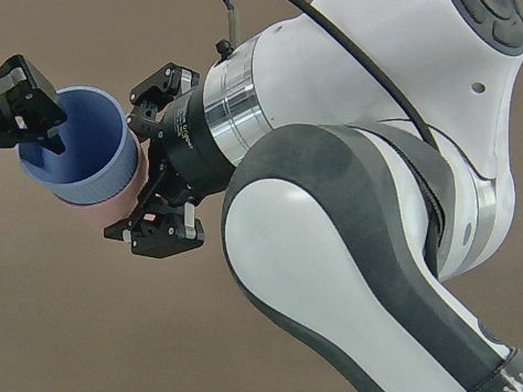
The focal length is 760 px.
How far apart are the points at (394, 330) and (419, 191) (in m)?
0.072
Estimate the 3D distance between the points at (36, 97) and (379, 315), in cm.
26.5
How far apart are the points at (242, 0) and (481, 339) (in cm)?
67.9
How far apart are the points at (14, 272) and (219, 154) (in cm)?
43.5
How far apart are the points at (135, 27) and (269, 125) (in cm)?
50.4
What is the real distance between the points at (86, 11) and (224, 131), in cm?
50.1
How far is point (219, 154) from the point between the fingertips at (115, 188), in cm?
16.5
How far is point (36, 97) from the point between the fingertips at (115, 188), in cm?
16.9
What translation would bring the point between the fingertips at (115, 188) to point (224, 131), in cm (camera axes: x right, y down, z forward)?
8.5, -1.3, -16.7
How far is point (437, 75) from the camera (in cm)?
37.6
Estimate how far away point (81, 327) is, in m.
0.853
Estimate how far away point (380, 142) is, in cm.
36.0
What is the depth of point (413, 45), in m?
0.371
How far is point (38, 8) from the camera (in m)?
0.892
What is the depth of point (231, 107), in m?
0.460
